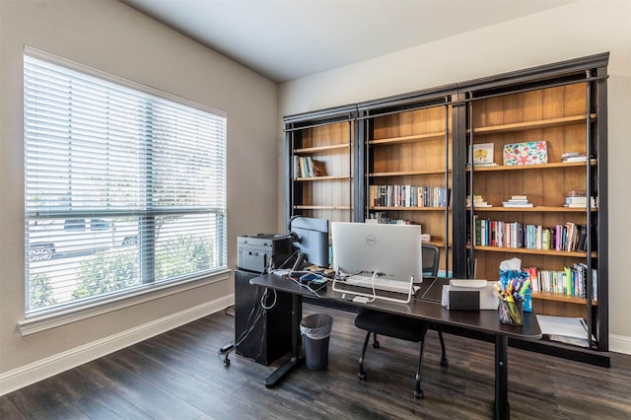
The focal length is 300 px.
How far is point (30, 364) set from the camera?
6.69 feet

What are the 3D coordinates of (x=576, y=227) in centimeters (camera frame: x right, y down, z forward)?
(208, 14, 239)

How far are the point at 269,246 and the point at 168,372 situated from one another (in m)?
1.13

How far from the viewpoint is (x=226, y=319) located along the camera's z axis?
3119 millimetres

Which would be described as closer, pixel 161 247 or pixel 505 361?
pixel 505 361

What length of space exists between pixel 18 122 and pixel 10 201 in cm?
53

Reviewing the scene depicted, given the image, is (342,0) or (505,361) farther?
(342,0)

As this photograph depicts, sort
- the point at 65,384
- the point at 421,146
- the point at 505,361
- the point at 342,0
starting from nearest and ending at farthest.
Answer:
the point at 505,361, the point at 65,384, the point at 342,0, the point at 421,146

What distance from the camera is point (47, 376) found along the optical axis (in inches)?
82.4

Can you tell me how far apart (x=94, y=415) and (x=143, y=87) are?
2474 millimetres

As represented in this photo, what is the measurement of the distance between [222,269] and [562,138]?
11.7 feet

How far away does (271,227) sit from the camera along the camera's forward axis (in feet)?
13.7

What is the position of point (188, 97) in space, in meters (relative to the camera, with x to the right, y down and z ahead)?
(-1.30, -1.16, 3.08)

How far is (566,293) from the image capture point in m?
2.45

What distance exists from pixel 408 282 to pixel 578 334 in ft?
5.39

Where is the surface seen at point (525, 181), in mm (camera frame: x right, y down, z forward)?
(1884, -253, 2697)

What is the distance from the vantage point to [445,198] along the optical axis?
286cm

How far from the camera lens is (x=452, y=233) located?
288cm

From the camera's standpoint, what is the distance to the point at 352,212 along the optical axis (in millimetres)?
3430

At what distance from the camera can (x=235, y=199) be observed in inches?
142

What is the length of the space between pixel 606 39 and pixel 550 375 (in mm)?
2628

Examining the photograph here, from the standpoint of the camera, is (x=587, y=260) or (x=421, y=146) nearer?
(x=587, y=260)

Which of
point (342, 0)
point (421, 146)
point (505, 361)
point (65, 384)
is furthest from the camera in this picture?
point (421, 146)
